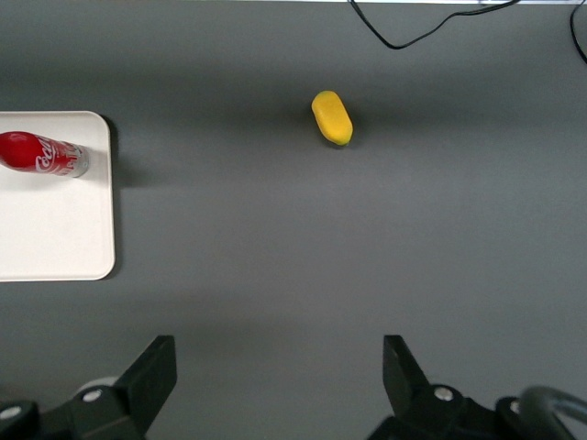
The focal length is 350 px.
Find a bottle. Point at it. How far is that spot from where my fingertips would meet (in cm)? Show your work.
Where the fingertips would meet: pixel (275, 341), depth ≈ 15.5 cm
Bottle: pixel (41, 152), depth ≈ 44.8 cm
Ahead = object depth - fingertip depth = 44.8 - 15.5 = 29.3 cm
Right of the fingertips ≈ -31.8 cm
Down from the fingertips ≈ -14.0 cm
Distance = √(ahead² + right² + down²) = √(29.3² + (-31.8)² + (-14.0)²) = 45.5 cm
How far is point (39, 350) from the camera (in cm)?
57.0
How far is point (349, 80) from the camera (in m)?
0.572
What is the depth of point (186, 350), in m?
0.579
